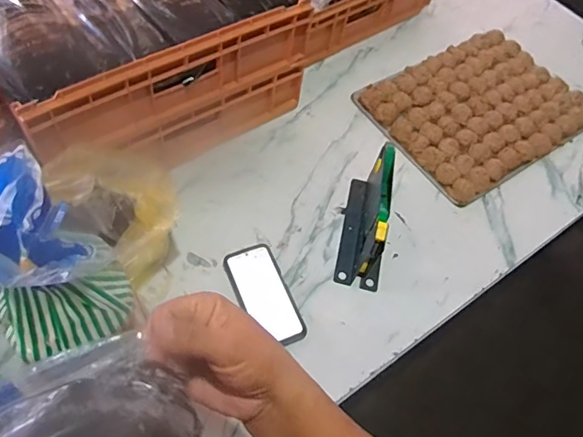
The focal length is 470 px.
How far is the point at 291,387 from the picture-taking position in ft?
1.061

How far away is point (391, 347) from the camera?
28.53 inches

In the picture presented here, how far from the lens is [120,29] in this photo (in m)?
0.680

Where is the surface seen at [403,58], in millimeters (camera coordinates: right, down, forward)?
(255, -365, 1077)

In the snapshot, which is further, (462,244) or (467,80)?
(467,80)

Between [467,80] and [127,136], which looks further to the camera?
[467,80]

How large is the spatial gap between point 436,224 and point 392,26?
0.557 m

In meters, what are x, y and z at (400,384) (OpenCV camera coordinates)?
(0.399, 0.610, 1.736)

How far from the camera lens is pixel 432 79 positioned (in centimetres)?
102.6

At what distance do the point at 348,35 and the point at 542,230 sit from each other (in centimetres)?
59.3

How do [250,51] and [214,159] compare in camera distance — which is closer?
[250,51]

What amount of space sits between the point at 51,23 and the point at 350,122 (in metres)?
0.563

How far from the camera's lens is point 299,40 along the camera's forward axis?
81.9 cm

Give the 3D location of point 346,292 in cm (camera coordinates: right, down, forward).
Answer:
(8.9, 12.1, 76.7)

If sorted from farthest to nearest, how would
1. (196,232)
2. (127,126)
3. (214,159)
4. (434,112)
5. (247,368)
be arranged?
(434,112) > (214,159) > (196,232) > (127,126) > (247,368)

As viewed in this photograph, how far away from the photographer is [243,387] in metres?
0.309

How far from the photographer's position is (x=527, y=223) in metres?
0.879

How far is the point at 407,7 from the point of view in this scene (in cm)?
113.5

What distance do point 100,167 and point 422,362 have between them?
1438 mm

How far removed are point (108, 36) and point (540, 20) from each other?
1.074 m

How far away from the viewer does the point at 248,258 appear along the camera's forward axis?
761 mm

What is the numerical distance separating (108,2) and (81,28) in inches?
3.06

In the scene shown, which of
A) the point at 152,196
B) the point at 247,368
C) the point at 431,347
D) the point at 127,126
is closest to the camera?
the point at 247,368
